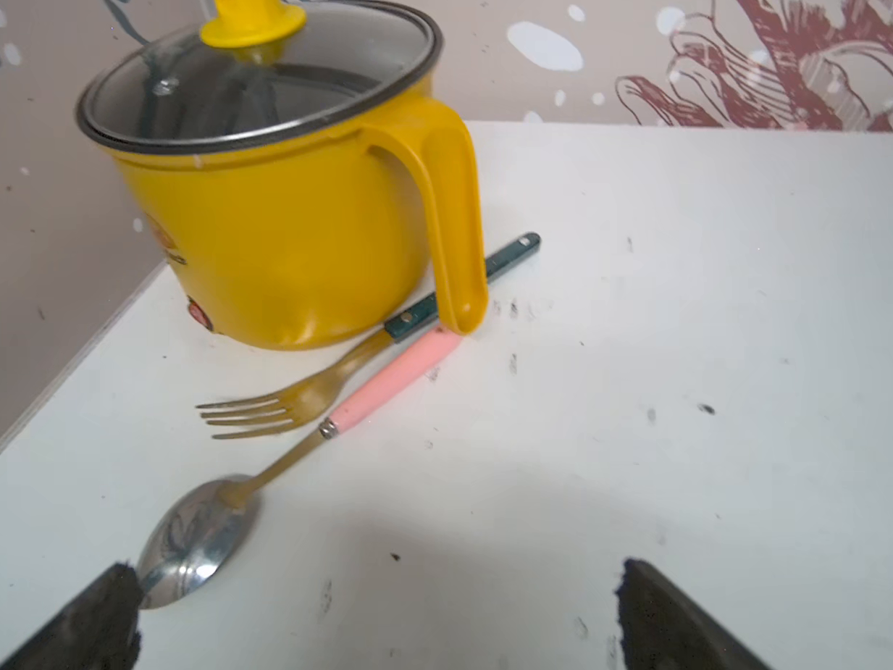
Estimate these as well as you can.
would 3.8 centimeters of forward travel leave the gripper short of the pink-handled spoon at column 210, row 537 yes
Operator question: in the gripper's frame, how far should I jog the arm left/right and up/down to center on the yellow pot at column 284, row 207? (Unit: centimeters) 3.6 centimeters to the left; 3.4 centimeters up
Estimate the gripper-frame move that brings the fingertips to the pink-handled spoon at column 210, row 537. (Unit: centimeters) 6.8 centimeters to the left; 8.2 centimeters down; 7.7 centimeters forward
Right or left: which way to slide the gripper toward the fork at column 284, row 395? left
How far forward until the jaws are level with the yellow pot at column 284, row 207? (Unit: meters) 0.129 meters
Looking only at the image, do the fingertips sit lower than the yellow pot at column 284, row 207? yes
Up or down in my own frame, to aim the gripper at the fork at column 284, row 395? down
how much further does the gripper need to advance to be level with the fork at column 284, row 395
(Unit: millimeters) 139 millimeters
